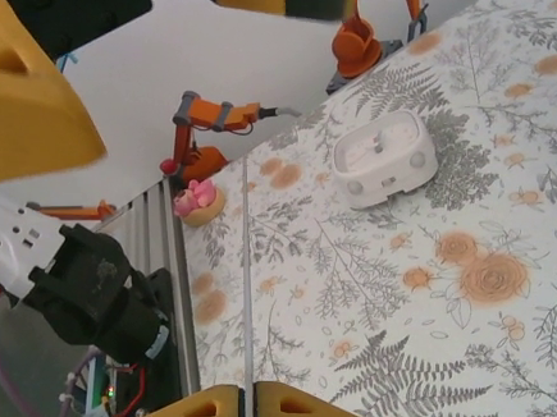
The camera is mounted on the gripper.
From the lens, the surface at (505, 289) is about 36.2 centimeters away.
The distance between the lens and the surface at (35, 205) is 73.4 centimeters.
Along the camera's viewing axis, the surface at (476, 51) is 57.2 centimeters out.
